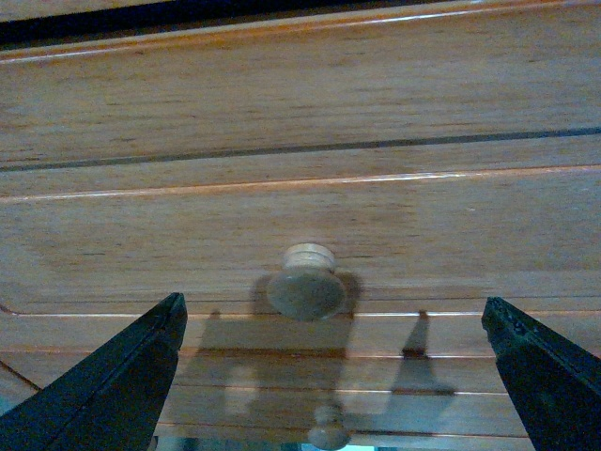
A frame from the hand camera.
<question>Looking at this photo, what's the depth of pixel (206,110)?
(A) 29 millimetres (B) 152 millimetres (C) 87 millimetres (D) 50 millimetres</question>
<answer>C</answer>
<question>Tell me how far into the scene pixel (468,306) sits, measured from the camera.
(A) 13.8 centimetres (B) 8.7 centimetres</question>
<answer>A</answer>
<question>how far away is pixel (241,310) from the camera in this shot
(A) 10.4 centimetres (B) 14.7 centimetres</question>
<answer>B</answer>
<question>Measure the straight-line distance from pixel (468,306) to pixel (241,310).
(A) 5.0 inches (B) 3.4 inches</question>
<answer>B</answer>
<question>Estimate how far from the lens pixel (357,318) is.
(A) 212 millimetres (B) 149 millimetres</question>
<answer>B</answer>
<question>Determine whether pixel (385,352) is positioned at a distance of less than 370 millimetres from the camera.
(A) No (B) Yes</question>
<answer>B</answer>
